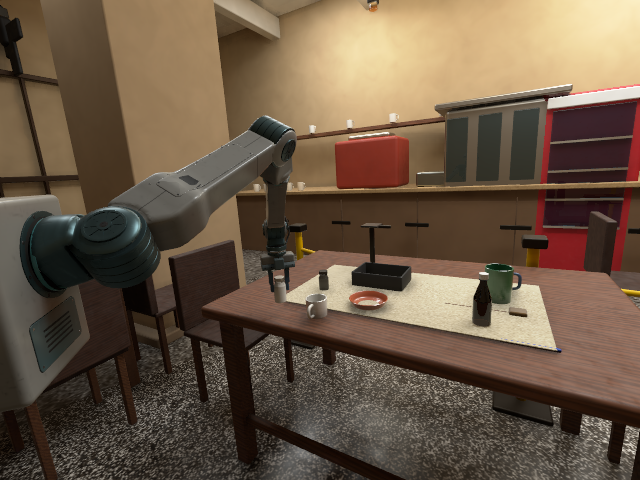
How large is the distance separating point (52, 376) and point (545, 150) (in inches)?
156.10

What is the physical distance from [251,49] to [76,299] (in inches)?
259.86

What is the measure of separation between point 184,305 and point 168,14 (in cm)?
226.1

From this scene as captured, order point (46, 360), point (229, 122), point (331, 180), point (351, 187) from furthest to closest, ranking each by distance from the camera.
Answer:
point (229, 122), point (331, 180), point (351, 187), point (46, 360)

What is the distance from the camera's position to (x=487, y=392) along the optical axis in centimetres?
175.3

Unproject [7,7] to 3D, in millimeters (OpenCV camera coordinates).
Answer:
(-3685, -2742, 3706)

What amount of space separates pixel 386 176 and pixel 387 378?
276.6 centimetres

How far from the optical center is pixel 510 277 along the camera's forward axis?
3.514 ft

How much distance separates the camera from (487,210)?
139.59 inches

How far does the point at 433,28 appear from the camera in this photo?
173.86 inches

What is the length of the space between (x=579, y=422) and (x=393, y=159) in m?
3.170

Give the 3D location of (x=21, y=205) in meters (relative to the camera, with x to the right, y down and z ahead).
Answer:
(-0.413, -0.048, 0.435)

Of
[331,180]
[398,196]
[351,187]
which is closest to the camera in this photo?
[398,196]

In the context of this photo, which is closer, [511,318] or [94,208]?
[511,318]

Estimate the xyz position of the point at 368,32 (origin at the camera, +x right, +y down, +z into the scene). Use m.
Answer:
(0.749, -3.203, 4.851)

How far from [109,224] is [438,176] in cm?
380.4

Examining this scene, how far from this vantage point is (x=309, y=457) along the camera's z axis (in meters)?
1.420

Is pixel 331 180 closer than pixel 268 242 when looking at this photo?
No

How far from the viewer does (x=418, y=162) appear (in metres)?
4.895

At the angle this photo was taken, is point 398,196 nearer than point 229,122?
Yes

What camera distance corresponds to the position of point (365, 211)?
4272 mm

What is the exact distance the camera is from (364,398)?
5.790ft

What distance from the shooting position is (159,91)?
7.857ft
